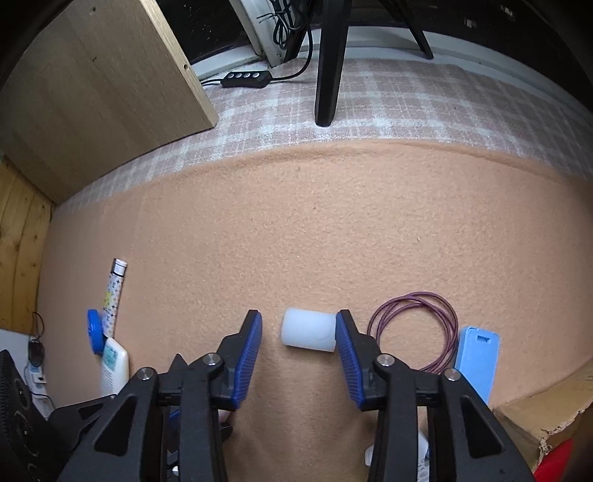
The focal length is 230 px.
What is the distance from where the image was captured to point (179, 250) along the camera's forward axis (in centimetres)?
16.6

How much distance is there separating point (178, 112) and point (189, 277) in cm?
16.8

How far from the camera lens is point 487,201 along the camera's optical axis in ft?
0.376

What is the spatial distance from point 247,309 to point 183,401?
8.8 cm

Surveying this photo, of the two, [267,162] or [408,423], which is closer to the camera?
[408,423]

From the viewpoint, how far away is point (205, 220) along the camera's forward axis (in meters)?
0.165

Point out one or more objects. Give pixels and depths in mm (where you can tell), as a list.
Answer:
- white cylinder (308, 330): 118 mm
- coiled purple cable (413, 330)
- checked cloth (370, 104): 159 mm
- wooden panel (92, 85)
- light blue case (476, 361): 87 mm

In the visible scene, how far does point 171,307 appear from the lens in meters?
0.156

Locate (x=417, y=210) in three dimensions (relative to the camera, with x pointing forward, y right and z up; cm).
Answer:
(12.7, 7.5, 2.9)

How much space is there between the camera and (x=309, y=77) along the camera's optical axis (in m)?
0.185

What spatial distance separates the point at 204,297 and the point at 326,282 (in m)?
0.086

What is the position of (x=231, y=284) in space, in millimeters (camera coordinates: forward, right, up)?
(147, -44, -19)

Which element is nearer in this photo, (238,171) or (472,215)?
(472,215)

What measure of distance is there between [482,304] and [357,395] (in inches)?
4.01

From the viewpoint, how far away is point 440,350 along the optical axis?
0.105m

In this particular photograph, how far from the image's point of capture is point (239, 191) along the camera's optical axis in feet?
0.536

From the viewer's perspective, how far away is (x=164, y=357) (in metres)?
0.148

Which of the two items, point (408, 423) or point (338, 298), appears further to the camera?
point (338, 298)
